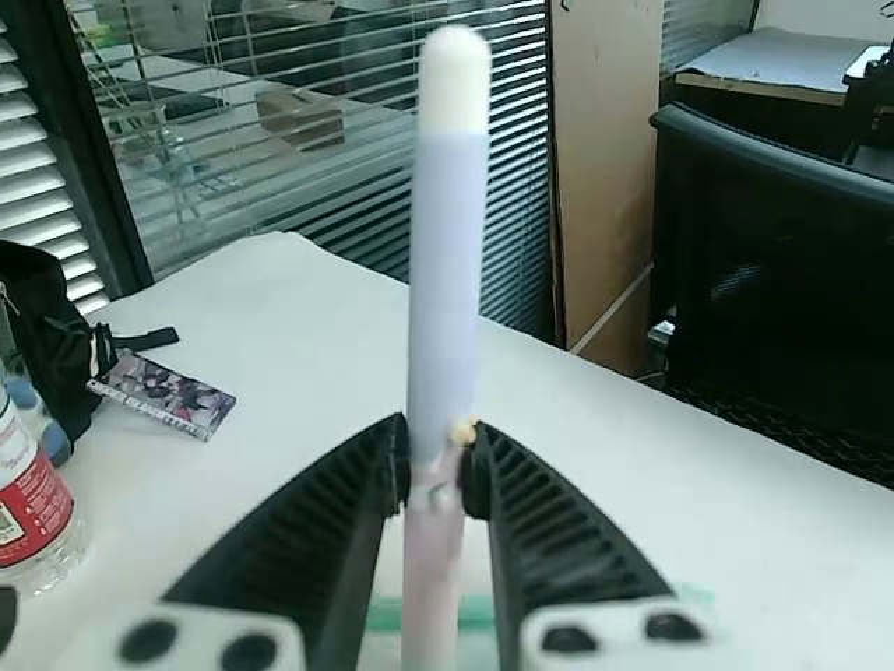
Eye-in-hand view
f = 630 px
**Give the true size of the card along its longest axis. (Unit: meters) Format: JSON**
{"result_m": 0.09}

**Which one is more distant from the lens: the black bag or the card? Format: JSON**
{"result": "card"}

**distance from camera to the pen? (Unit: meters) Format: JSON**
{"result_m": 0.12}

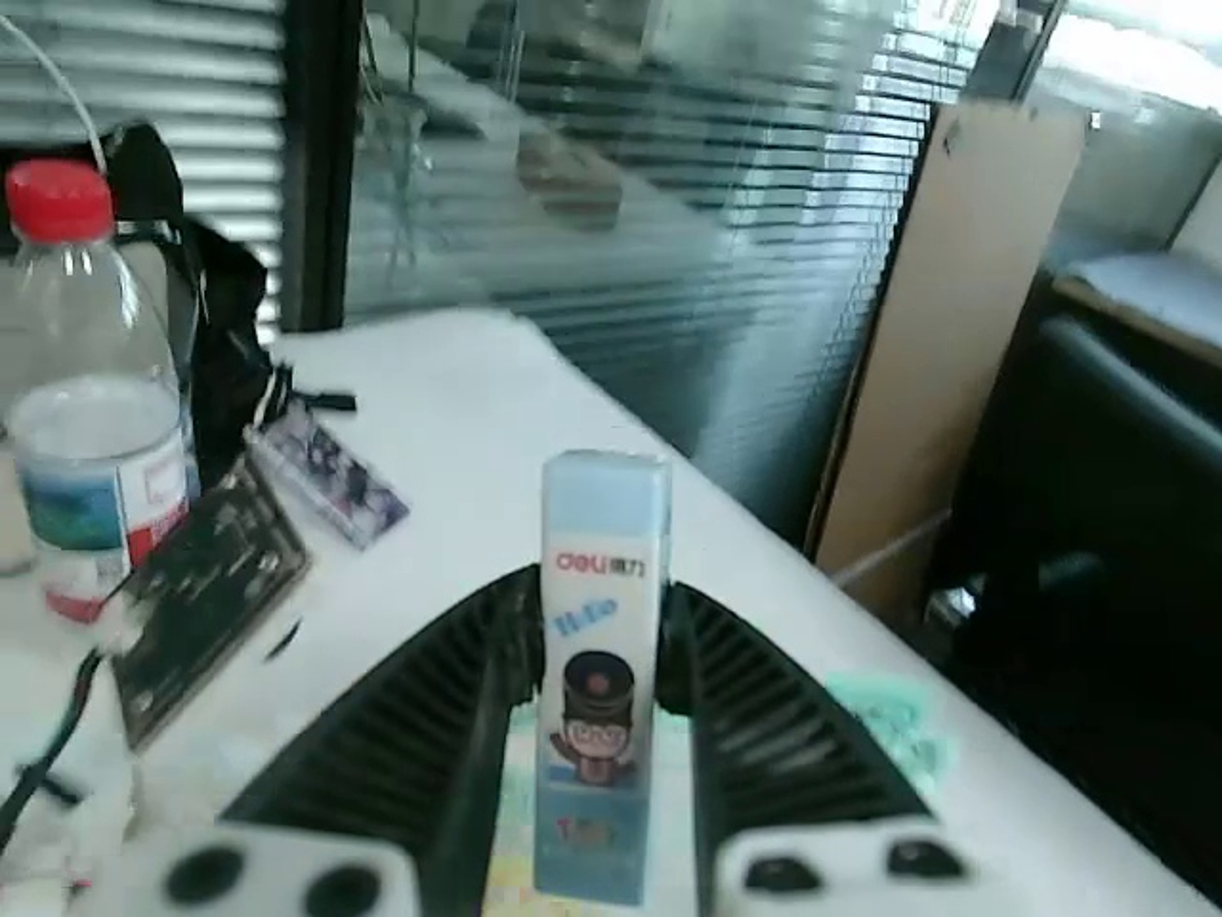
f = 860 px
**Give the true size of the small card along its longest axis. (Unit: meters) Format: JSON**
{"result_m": 0.09}

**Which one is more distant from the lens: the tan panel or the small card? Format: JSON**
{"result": "tan panel"}

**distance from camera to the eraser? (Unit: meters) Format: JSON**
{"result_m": 0.12}

